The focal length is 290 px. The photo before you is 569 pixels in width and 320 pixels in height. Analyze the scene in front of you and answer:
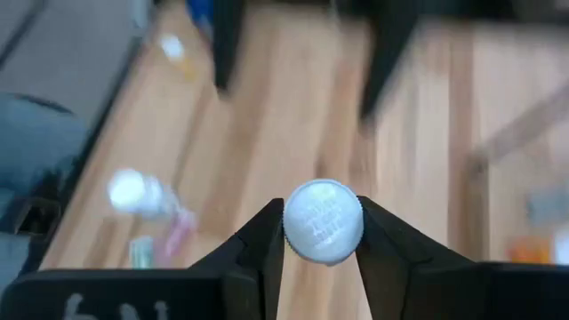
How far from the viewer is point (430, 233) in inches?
13.94

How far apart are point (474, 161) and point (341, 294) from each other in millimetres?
250

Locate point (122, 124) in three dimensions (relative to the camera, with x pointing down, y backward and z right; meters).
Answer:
(-0.056, -0.432, -0.251)

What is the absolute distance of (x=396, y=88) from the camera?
0.43 m

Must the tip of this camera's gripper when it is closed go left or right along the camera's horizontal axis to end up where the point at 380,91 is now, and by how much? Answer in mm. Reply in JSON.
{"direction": "right", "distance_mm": 24}

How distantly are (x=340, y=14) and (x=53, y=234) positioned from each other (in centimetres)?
54.2

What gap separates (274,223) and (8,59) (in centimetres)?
189.1

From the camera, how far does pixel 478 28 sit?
1.528 feet

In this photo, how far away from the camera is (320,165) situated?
0.39 m

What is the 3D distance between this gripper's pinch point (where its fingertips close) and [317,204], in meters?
0.02

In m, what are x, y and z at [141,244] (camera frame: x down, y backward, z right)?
(0.101, -0.345, -0.177)

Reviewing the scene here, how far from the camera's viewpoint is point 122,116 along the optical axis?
43.8cm

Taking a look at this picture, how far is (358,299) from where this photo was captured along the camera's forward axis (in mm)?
331

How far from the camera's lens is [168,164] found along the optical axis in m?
0.41

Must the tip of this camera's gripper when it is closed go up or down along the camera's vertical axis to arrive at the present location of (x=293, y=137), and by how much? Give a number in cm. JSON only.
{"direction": "up", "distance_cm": 5.3}

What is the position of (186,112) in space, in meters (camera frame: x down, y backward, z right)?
(-0.075, -0.435, -0.154)

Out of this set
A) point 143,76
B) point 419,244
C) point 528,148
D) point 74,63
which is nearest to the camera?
point 419,244

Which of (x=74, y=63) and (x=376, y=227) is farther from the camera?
(x=74, y=63)

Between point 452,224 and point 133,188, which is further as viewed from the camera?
point 452,224

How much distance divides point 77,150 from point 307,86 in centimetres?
35.3

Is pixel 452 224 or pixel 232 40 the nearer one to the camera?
pixel 232 40

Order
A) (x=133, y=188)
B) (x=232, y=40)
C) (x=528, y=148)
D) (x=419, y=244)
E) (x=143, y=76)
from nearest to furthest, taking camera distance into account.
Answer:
1. (x=419, y=244)
2. (x=232, y=40)
3. (x=133, y=188)
4. (x=528, y=148)
5. (x=143, y=76)

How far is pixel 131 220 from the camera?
14.88 inches

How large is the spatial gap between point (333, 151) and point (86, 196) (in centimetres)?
34.8

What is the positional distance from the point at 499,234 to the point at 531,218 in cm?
4.2

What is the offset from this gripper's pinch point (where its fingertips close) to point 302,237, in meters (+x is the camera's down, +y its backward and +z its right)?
(0.005, 0.022, -0.006)

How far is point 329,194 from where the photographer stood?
0.299ft
